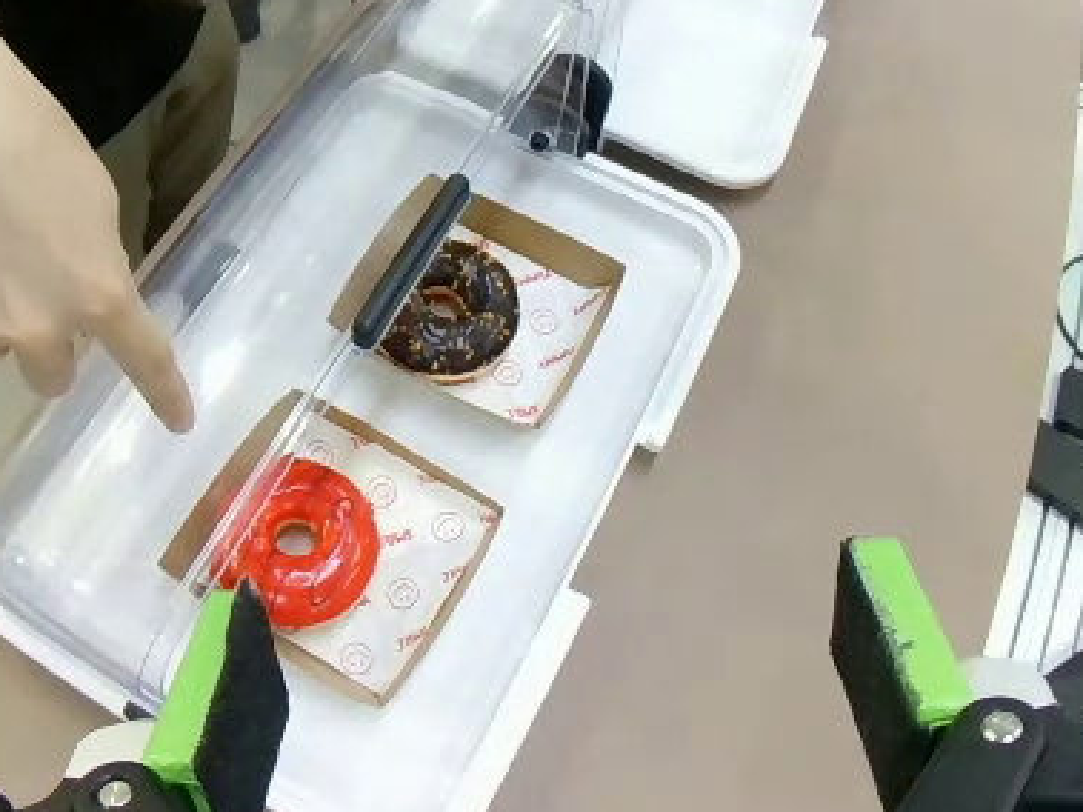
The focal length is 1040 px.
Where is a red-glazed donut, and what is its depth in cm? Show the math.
Pixel: (307, 590)
Edges: (253, 521), (367, 580)
Size in the image = sqrt((367 - 253)^2 + (580 - 521)^2) = 128 px
Actual size ≈ 7.2 cm
Depth = focal length * actual size / size in the image = 1040 * 7.2 / 128 = 58.5 cm
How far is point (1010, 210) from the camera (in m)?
0.831
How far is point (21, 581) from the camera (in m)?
0.544
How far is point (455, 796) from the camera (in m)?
0.502
